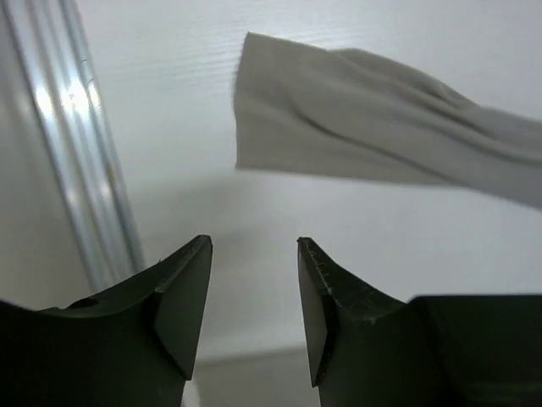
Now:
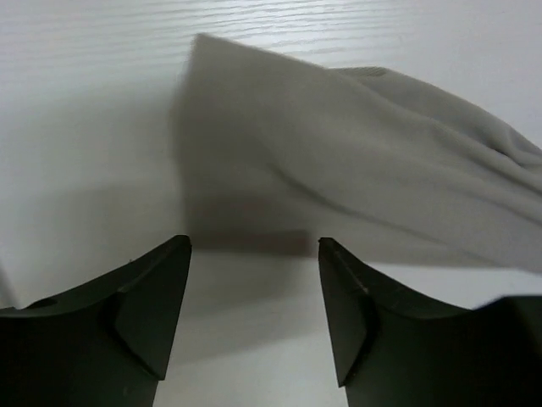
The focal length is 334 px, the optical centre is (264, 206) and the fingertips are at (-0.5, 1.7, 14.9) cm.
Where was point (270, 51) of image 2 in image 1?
[293, 41]
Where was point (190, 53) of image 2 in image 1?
[243, 46]
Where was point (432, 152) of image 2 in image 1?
[393, 100]
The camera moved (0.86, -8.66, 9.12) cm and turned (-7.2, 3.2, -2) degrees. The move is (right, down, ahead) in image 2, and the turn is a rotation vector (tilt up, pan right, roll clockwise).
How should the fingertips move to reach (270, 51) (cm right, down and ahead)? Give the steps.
Match in image 1: (293, 41)
Lens distortion: small
With the camera's turn undone = (293, 41) rotated by (7.2, -3.2, 2) degrees = (283, -13)
Parallax in y = -13 − 51 = -64 px
Pixels from centre = -13 − 206 = -219 px
Depth = (focal length × move down − pixels from centre × move ahead) ÷ parallax = (334 × (-8.66) − (-219) × 9.12) ÷ (-64) = (-2892.44 − (-1997.28)) ÷ (-64) = -895.16 ÷ (-64) = 14.0 cm
Right of the camera = (x − centre x) × depth ÷ focal length = (270 − 264) × 14.0 ÷ 334 = 0.3 cm
Down from the camera = (y − centre y) × depth ÷ focal length = (51 − 206) × 14.0 ÷ 334 = -6.5 cm
Offset = (right, down, depth) − fingertips = (0.3, -6.5, 14.0) − (-0.5, 1.7, 14.9) = (0.8, -8.2, -0.9) cm
Between the fingers? no
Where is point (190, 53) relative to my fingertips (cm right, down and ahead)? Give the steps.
Match in image 1: (243, 46)
Lens distortion: small
With the camera's turn undone = (243, 46) rotated by (7.2, -3.2, 2) degrees = (229, -11)
Parallax in y = -11 − 53 = -64 px
Pixels from centre = -11 − 206 = -217 px
Depth = (focal length × move down − pixels from centre × move ahead) ÷ parallax = (334 × (-8.66) − (-217) × 9.12) ÷ (-64) = (-2892.44 − (-1979.04)) ÷ (-64) = -913.4 ÷ (-64) = 14.3 cm
Right of the camera = (x − centre x) × depth ÷ focal length = (190 − 264) × 14.3 ÷ 334 = -3.2 cm
Down from the camera = (y − centre y) × depth ÷ focal length = (53 − 206) × 14.3 ÷ 334 = -6.6 cm
Offset = (right, down, depth) − fingertips = (-3.2, -6.6, 14.3) − (-0.5, 1.7, 14.9) = (-2.7, -8.3, -0.6) cm
Between the fingers? no
